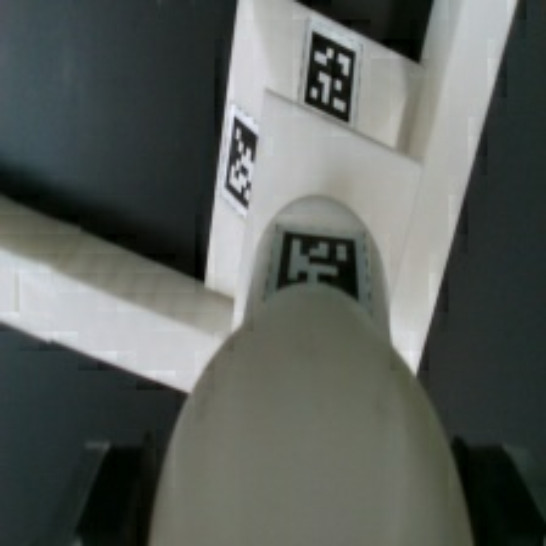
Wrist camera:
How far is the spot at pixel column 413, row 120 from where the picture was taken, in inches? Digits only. 6.9
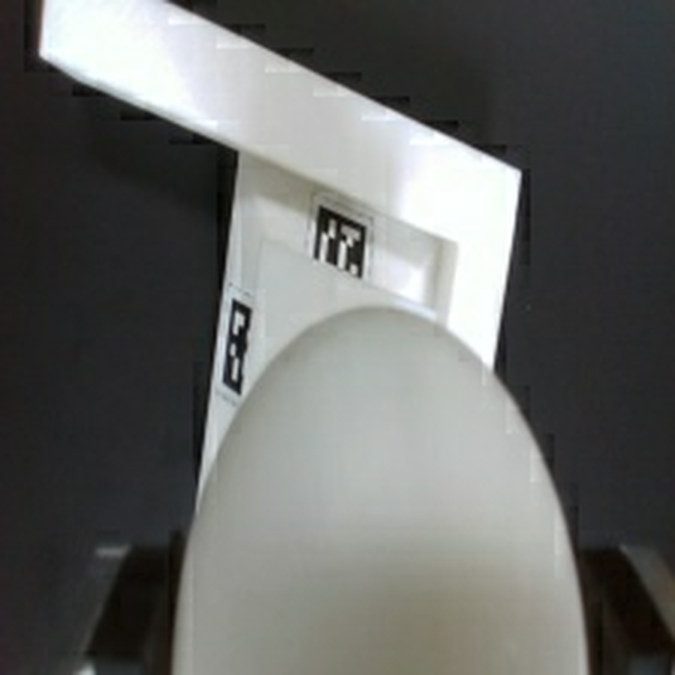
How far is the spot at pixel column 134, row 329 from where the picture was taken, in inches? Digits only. 7.8
